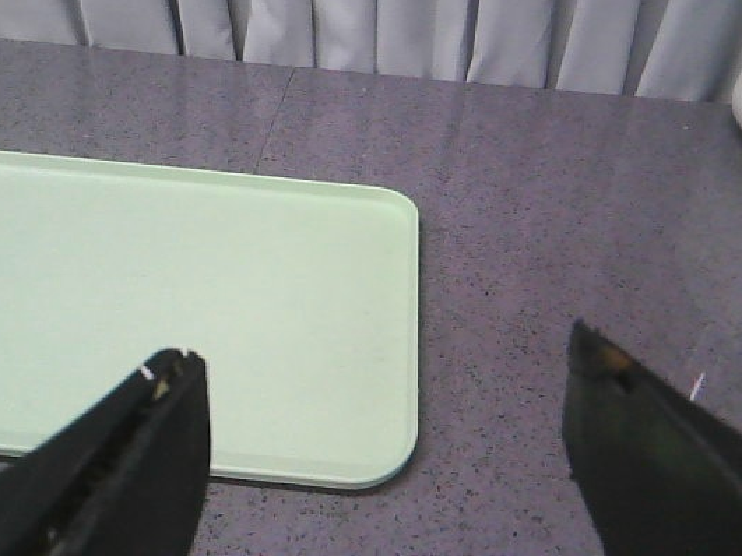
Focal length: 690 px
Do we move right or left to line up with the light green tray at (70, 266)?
left
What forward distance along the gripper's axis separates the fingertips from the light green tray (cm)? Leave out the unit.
31.4
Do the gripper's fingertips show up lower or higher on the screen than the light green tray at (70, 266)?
lower
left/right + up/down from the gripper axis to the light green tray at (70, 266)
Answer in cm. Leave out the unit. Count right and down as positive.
[-20.2, 12.7]
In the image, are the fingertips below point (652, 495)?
no
